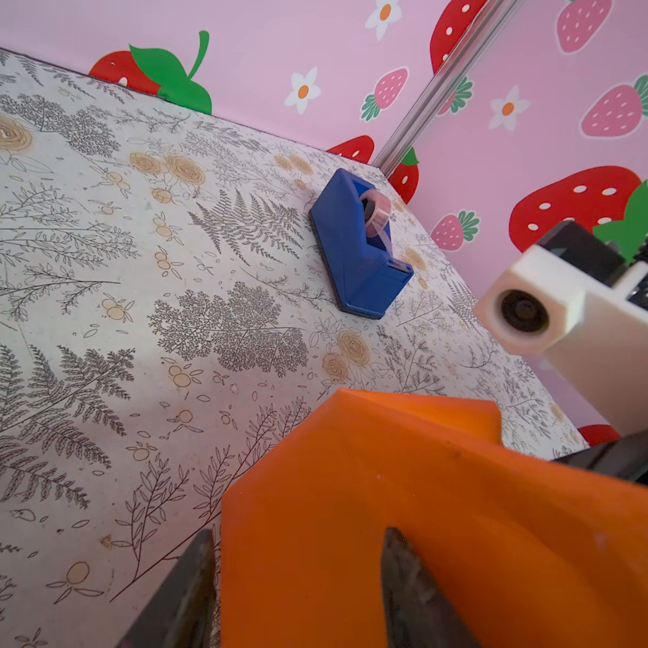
[request] The blue tape dispenser — how wide is it in reality? Not visible? Then just say 'null'.
[reply] 3.1 inches
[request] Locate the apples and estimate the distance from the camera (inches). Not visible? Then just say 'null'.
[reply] null
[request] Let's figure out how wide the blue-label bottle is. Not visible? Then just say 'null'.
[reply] null
